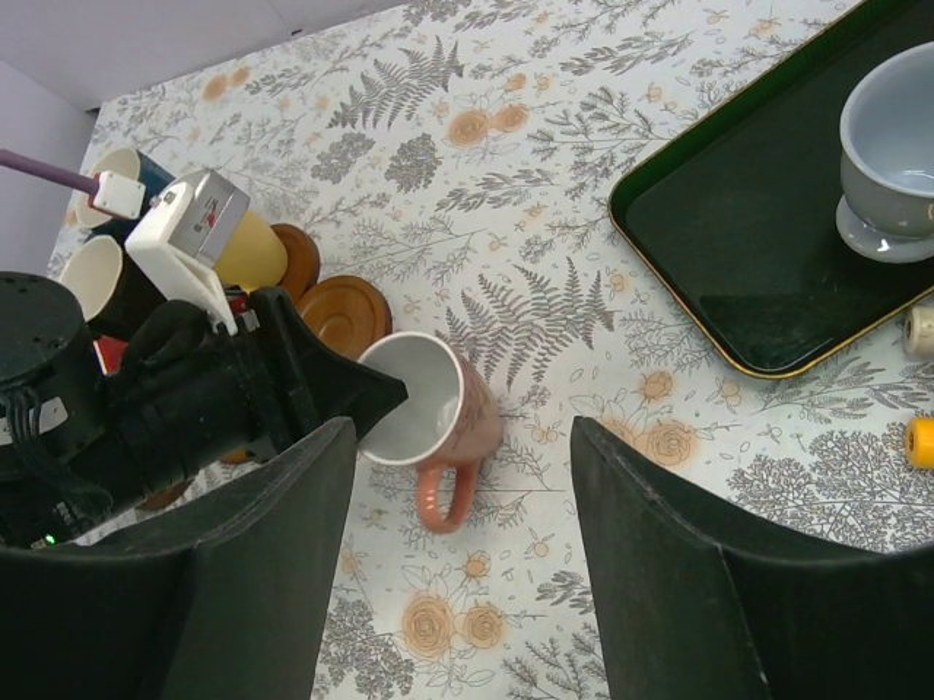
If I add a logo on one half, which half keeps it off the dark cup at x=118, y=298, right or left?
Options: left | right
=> right
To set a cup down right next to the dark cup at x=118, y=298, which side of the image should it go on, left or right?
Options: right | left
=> left
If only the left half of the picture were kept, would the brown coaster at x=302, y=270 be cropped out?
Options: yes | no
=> no
